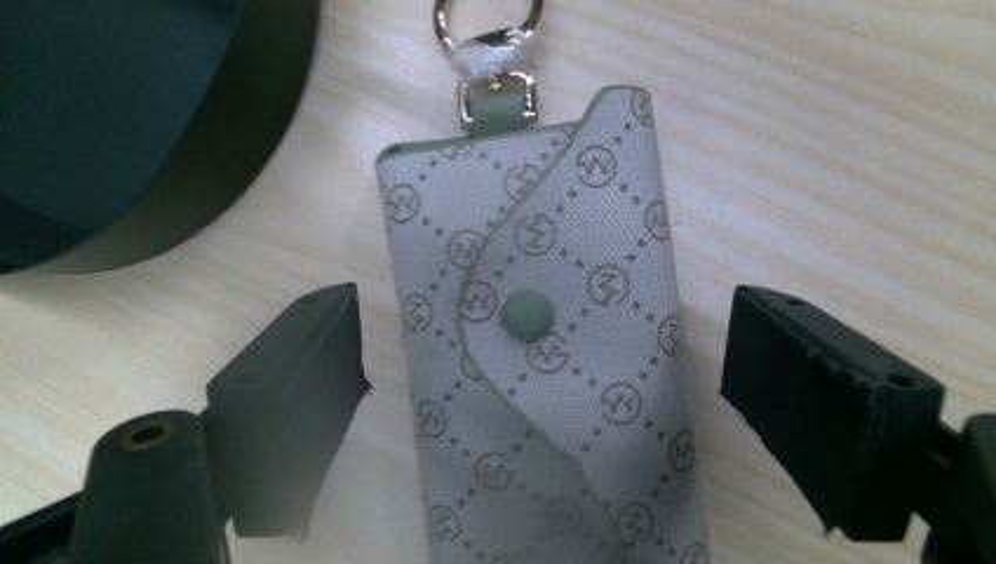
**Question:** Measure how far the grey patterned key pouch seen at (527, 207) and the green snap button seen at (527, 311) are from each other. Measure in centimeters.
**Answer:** 2.1cm

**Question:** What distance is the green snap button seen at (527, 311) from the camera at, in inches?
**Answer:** 4.0in

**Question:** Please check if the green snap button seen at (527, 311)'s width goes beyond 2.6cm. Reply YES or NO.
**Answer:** NO

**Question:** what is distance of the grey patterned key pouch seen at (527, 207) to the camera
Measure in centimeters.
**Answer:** 10.3cm

